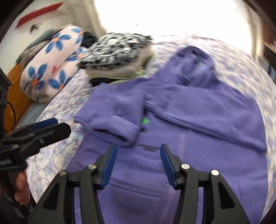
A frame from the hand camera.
the spot at x=178, y=183 or the cuff near x=120, y=132 farther away:
the cuff near x=120, y=132
more remote of the hoodie near x=207, y=117 and the spot at x=66, y=107:
the spot at x=66, y=107
farther from viewpoint the spot at x=216, y=122 vs the spot at x=224, y=83:
the spot at x=224, y=83
